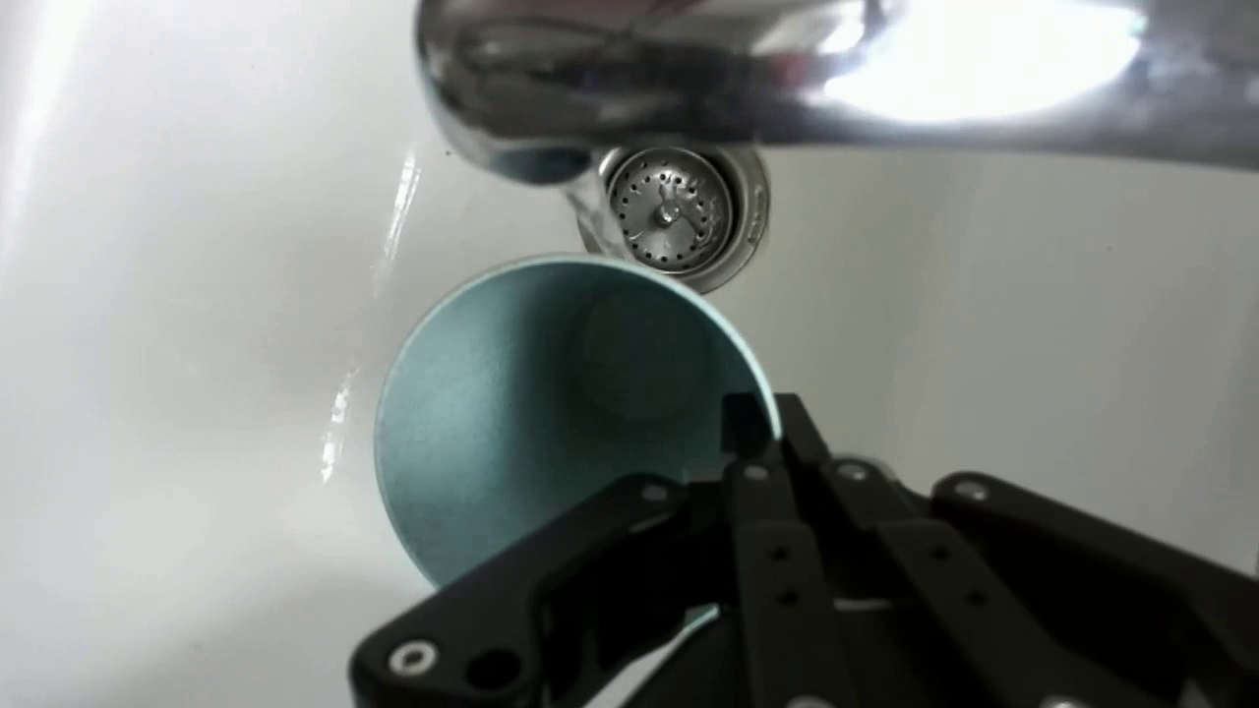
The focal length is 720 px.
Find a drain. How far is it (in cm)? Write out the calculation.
Location: (689, 195)
Edge pixels: (616, 219), (766, 219)
Size in the image = 766 − 616 = 150 px
Actual size ≈ 8.9 cm
Distance = focal length × actual size ÷ size in the image = 720 × 8.9 ÷ 150 = 42.7 cm
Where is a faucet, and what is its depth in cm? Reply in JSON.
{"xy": [758, 77], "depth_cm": 8.5}
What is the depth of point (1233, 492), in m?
0.237
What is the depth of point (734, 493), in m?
0.121
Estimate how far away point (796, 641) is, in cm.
7.9
